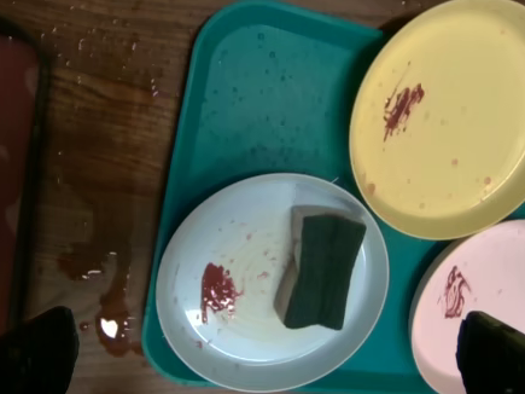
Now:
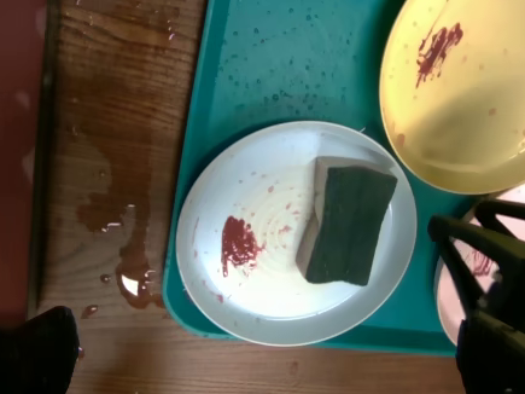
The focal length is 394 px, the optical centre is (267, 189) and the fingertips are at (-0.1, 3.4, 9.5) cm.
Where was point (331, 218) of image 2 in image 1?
[308, 263]
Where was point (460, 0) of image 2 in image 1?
[420, 64]
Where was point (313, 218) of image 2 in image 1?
[291, 264]
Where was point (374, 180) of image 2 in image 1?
[345, 228]
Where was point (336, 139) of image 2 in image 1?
[310, 189]
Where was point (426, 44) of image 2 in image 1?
[391, 102]
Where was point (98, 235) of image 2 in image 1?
[78, 283]
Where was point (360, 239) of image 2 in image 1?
[333, 284]
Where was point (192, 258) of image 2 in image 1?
[172, 304]
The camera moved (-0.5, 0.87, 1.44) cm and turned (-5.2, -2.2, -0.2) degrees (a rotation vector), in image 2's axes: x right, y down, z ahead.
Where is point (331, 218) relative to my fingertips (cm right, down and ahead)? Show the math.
In image 1: (308, 263)
Lens distortion: small
Corrected for the turn = (308, 263) rotated by (5.2, 2.2, 0.2) degrees = (323, 227)
Parallax in y = 227 - 218 = 9 px, too small to triangulate
Depth ~ 28.0 cm
Right of the camera = (x - centre x) * depth / focal length = (331 - 267) * 28.0 / 394 = 4.5 cm
Down from the camera = (y - centre y) * depth / focal length = (218 - 189) * 28.0 / 394 = 2.1 cm
Offset = (right, down, depth) - fingertips = (4.5, 2.1, 28.0) - (-0.1, 3.4, 9.5) = (4.6, -1.3, 18.5) cm
Between the fingers? no
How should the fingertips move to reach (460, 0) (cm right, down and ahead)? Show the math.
In image 1: (420, 64)
Lens distortion: small
Corrected for the turn = (420, 64) rotated by (5.2, 2.2, 0.2) degrees = (444, 22)
Parallax in y = 22 - 0 = 22 px
Pixels from centre = 22 - 189 = -167 px
Depth = (focal length * move down - pixels from centre * move ahead) / parallax = (394 * 0.87 - (-167) * 1.44) / 22 = (342.78 - (-240.48)) / 22 = 583.26 / 22 = 26.5 cm
Right of the camera ~ 13.1 cm
Down from the camera ~ -12.9 cm
Offset = (right, down, depth) - fingertips = (13.1, -12.9, 26.5) - (-0.1, 3.4, 9.5) = (13.2, -16.3, 17.0) cm
Between the fingers? no
